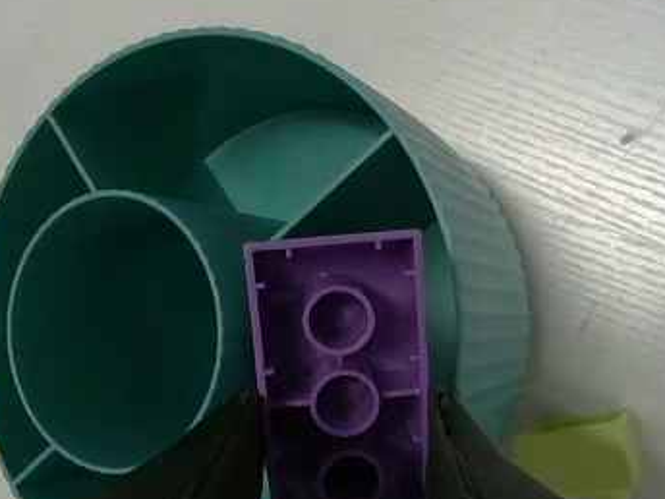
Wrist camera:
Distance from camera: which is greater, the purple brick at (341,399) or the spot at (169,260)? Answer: The spot at (169,260).
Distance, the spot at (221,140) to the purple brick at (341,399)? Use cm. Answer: Approx. 14.5 centimetres.
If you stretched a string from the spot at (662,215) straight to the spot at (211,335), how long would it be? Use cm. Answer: Approx. 14.5 centimetres.
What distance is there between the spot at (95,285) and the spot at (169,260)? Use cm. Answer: Approx. 2.5 centimetres.
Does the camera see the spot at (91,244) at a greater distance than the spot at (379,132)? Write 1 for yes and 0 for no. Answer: 0
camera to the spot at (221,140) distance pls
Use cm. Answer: Approx. 26.7 centimetres.
